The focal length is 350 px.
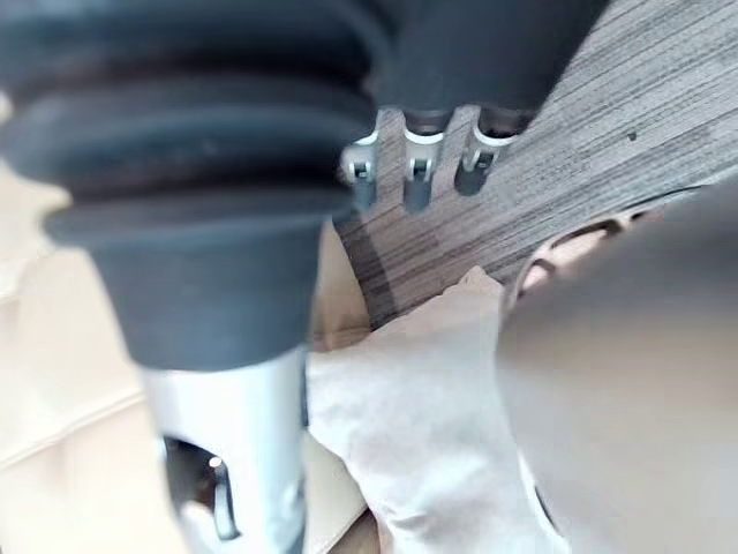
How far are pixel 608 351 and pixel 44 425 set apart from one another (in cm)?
56.2

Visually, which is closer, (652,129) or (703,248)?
(703,248)

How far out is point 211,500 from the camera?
2.50 inches

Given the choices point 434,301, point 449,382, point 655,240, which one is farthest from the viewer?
point 434,301

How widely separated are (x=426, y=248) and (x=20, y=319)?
1.881 feet

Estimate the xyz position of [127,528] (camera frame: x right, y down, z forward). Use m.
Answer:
(-0.233, 0.238, 0.341)

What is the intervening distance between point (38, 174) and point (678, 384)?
0.109 metres

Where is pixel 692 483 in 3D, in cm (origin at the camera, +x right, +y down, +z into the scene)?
(5.8, 3.4, 5.9)

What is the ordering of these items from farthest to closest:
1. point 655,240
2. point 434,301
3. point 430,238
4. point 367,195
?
point 430,238 → point 434,301 → point 367,195 → point 655,240

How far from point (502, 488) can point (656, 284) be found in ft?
0.892

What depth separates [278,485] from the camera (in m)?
0.075

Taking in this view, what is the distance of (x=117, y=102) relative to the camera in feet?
0.124

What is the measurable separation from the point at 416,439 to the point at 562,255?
8.09 inches

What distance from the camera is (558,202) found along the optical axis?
0.513 meters

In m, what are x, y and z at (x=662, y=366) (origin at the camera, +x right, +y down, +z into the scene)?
(0.059, 0.015, 0.066)

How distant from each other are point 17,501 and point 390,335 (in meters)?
0.557

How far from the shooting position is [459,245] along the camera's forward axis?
22.46 inches

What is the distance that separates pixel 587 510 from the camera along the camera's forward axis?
9.7cm

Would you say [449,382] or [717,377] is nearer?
[717,377]

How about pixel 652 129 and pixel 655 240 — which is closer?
pixel 655 240

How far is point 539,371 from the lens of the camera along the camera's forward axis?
4.10 inches

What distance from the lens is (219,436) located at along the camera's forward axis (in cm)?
6.3

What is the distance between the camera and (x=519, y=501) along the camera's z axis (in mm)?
286
